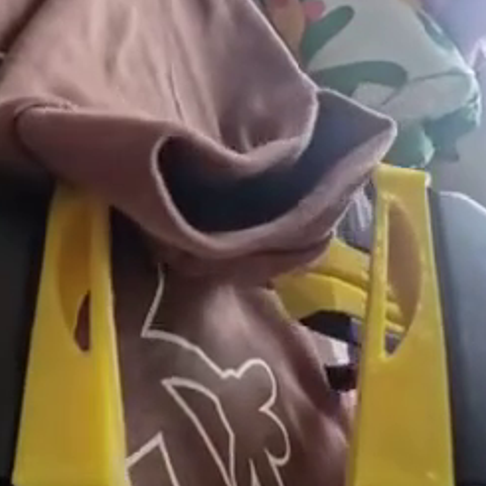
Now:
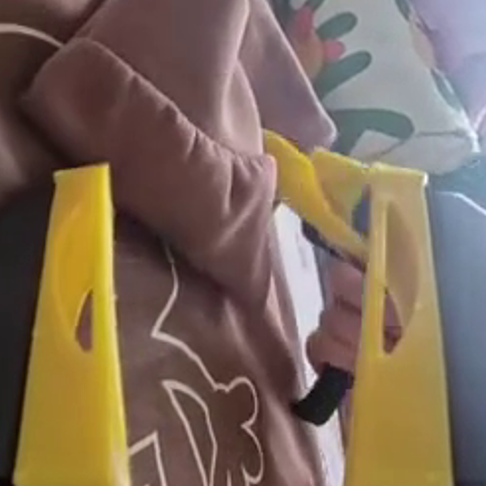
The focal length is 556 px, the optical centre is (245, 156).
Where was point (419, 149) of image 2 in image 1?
[415, 96]
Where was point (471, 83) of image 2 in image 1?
[459, 20]
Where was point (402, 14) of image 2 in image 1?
out of view
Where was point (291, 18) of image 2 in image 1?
out of view
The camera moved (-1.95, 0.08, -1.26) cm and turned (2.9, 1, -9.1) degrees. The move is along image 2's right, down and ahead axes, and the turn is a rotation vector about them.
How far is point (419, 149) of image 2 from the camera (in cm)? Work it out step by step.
Match in image 1: (415, 96)
Lens distortion: too large to triangulate
Depth ≈ 107.9 cm
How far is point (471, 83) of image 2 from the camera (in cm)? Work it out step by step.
Match in image 1: (459, 20)
Lens distortion: too large to triangulate
Depth ≈ 122.3 cm
